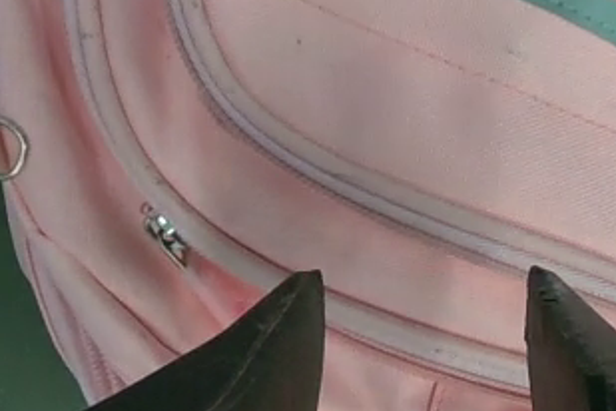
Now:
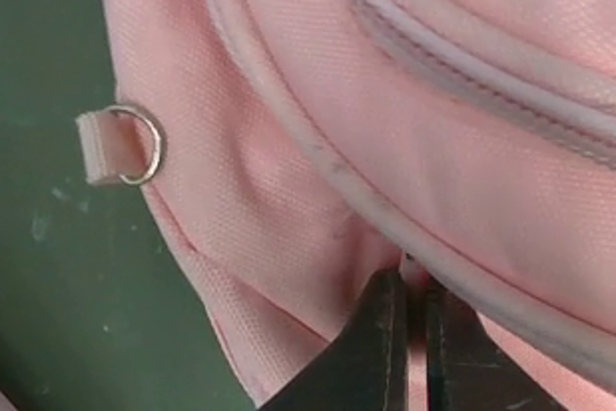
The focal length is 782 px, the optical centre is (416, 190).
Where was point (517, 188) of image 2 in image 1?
[294, 198]
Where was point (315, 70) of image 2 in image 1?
[149, 99]
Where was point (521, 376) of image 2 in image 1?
on the gripper
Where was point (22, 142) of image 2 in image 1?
out of view
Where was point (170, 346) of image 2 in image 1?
out of view
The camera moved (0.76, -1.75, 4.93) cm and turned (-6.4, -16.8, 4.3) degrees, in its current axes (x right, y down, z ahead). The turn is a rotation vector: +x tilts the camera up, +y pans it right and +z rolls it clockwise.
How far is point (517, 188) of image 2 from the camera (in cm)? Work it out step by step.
Match in image 1: (294, 198)
Lens distortion: small
With the camera's turn undone = (294, 198) rotated by (6.4, 16.8, -4.3) degrees = (523, 110)
Parallax in y = 110 − 188 = -78 px
Pixels from centre = 110 − 190 = -80 px
Depth = (focal length × move down − pixels from centre × move ahead) ÷ parallax = (782 × (-1.75) − (-80) × 4.93) ÷ (-78) = (-1368.5 − (-394.4)) ÷ (-78) = -974.1 ÷ (-78) = 12.5 cm
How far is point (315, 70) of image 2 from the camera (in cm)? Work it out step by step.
Match in image 1: (149, 99)
Lens distortion: small
With the camera's turn undone = (149, 99) rotated by (6.4, 16.8, -4.3) degrees = (377, 27)
Parallax in x = 377 − 315 = 62 px
Pixels from centre = 377 − 416 = -39 px
Depth = (focal length × move right − pixels from centre × move ahead) ÷ parallax = (782 × 0.76 − (-39) × 4.93) ÷ 62 = (594.32 − (-192.27)) ÷ 62 = 786.59 ÷ 62 = 12.7 cm
